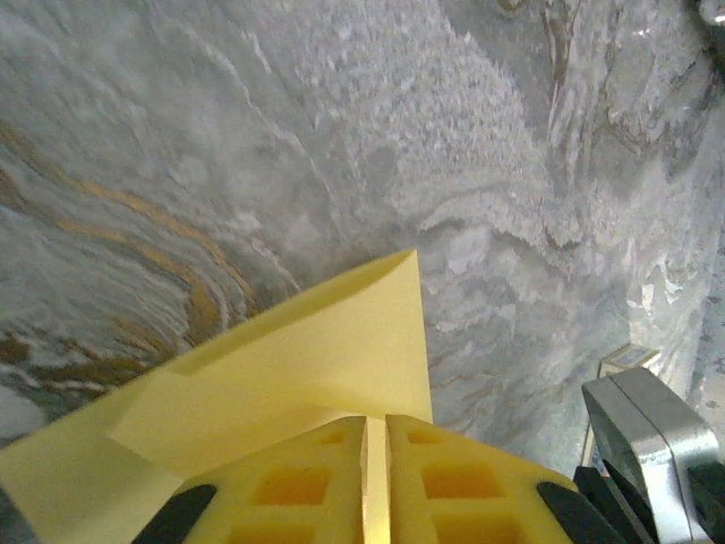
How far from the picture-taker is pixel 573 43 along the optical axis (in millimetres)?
173

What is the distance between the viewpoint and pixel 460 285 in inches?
5.99

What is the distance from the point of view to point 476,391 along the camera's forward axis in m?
0.17

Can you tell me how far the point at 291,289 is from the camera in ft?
0.34

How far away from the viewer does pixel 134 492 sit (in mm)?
85

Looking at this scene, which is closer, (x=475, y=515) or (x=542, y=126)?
(x=475, y=515)

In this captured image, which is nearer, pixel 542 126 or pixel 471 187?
pixel 471 187

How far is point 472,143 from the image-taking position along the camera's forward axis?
0.14 meters

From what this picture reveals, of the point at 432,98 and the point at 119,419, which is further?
the point at 432,98

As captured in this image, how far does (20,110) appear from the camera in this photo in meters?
0.07

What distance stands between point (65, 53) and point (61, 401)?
0.187ft

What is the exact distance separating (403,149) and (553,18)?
0.299 ft

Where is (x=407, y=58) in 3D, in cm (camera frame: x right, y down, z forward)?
(1.0, -5.6, 11.5)

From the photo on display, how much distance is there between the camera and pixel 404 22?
0.11 metres

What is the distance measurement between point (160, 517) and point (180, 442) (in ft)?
0.12

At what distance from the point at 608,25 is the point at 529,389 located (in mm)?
166

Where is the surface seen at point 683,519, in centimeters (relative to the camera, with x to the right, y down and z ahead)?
(9.2, 7.2, 12.8)

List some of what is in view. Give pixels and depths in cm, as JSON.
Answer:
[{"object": "sheet", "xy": [330, 351], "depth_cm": 11.6}]
